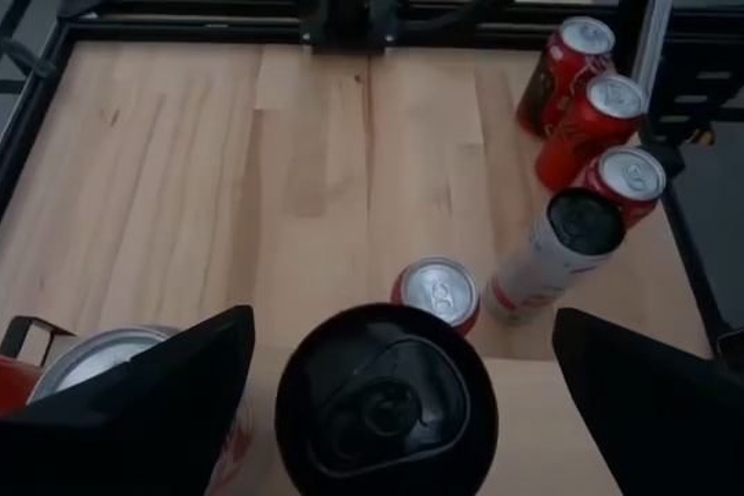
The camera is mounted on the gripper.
> can u tell if the silver Diet Coke can at 577,232 is left or right of gripper
right
> Relative to the hand, does the red can at 623,174 fall on the left or right?
right
> How far does the hand have to reach forward to get level with the red can at 623,174? Give it in centimeters.
26.9
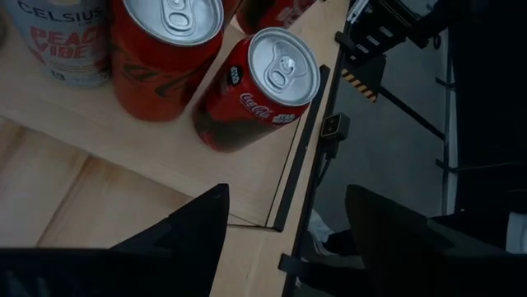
> can u tell if the silver can at 61,25 is left or right of gripper
left
> Relative to the hand, does the red can at 167,42 fall on the left or right?
left
> How far does the hand have to reach forward to get level with the silver can at 61,25? Give it in centimeters.
6.0
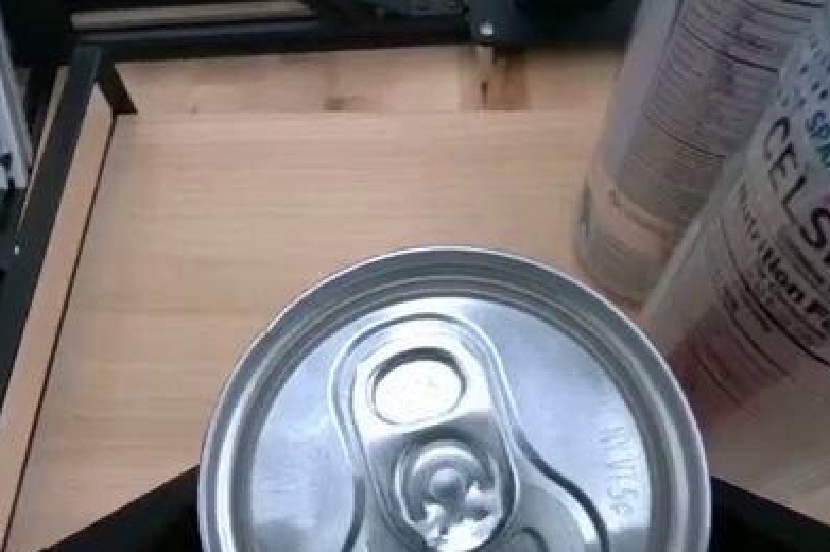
> can u tell if the silver can at 718,28 is left or right of gripper
right
> How far does the hand have to reach forward to get level with the silver can at 718,28? Give it in centimeters.
5.8
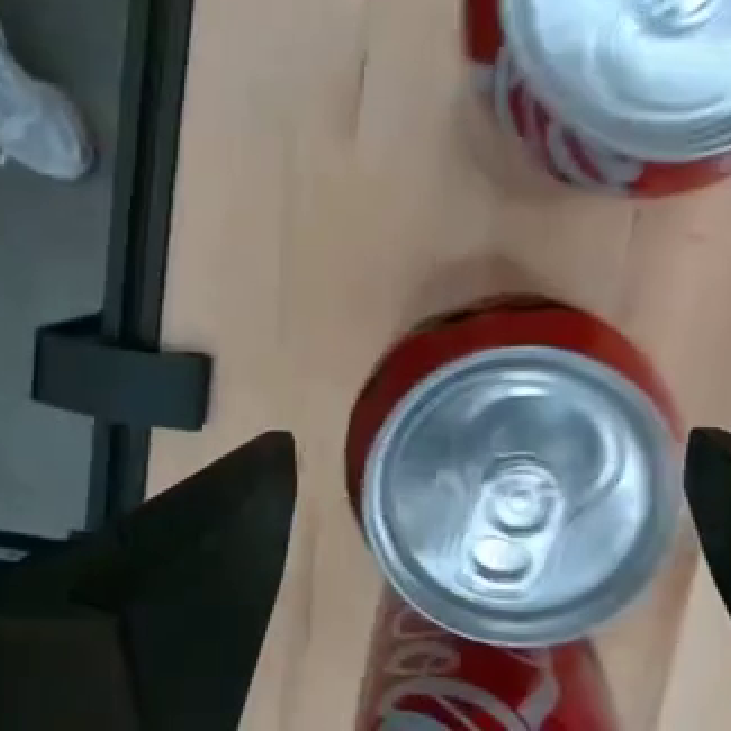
> How far does the hand have to reach forward to get level with the red can at 448,682? Give it in centimeters.
1.9
